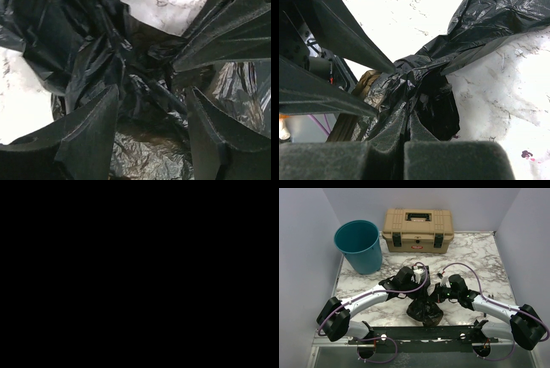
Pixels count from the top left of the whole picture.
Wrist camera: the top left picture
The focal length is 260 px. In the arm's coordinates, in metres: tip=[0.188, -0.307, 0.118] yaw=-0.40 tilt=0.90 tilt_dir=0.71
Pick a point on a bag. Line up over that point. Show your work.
Bag: at (148, 155)
Where the gripper would land: (130, 82)
Error right in the image ≈ 0.014 m
Error up in the image ≈ -0.057 m
Image right, in the arm's axes = (cos(yaw), sin(yaw)) = (cos(-0.40), sin(-0.40)) = (0.921, -0.389)
Image up, in the arm's axes = (-sin(yaw), cos(yaw)) = (0.389, 0.921)
Move = error right × image right + error up × image up = 0.014 × (0.921, -0.389) + (-0.057) × (0.389, 0.921) = (-0.009, -0.058) m
Target = tip + move = (0.188, -0.307) + (-0.009, -0.058) = (0.179, -0.365) m
Distance to move = √((-0.009)² + (-0.058)²) = 0.059 m
Lined up to begin with (within 0.02 m)? 0.059 ≥ 0.02, so no
